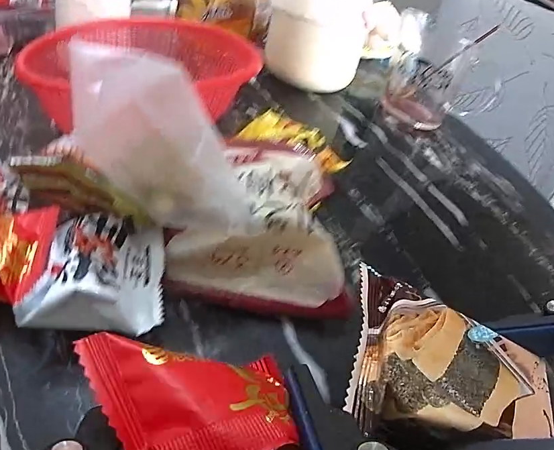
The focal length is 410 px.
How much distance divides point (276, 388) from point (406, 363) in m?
0.047

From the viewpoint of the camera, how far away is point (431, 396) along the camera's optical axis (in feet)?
0.373

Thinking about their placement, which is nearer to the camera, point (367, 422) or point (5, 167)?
point (367, 422)

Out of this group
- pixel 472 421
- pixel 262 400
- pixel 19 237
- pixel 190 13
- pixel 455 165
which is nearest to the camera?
pixel 262 400

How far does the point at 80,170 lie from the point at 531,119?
68.4 centimetres

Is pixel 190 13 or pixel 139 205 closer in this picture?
pixel 139 205

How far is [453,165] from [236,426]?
1.155 feet

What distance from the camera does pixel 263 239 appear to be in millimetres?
175

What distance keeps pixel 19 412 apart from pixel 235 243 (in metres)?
0.116

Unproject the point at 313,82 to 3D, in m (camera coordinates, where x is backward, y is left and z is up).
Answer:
(-0.390, -0.039, 0.141)

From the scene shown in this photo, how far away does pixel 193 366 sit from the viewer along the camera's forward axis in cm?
8.4

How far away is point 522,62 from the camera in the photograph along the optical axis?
59.4cm

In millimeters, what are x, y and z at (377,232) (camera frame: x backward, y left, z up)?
(-259, -64, -4)

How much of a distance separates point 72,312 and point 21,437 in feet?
0.182

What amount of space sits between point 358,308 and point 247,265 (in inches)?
2.68

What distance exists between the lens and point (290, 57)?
37.7 centimetres

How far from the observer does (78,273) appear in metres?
0.140

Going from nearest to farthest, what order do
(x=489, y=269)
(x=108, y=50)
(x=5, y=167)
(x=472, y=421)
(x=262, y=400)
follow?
(x=262, y=400)
(x=472, y=421)
(x=108, y=50)
(x=5, y=167)
(x=489, y=269)

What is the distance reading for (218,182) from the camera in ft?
0.504

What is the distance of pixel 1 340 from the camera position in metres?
0.146

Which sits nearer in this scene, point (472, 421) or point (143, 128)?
point (472, 421)

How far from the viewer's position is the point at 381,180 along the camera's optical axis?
1.013 feet

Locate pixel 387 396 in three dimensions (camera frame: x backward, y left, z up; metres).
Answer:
(-0.112, -0.034, -0.049)
